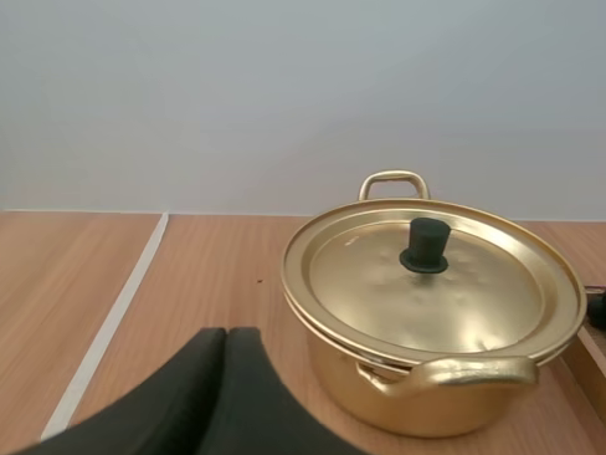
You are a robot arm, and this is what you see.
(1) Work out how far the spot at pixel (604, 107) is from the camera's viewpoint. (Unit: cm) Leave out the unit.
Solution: 44.9
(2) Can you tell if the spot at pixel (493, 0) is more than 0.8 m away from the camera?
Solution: no
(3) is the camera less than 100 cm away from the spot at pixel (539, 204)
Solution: yes
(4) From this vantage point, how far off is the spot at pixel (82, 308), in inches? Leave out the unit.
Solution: 14.6
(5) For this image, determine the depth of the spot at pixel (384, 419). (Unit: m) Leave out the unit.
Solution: 0.261
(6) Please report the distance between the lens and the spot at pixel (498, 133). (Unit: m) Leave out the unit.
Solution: 0.462
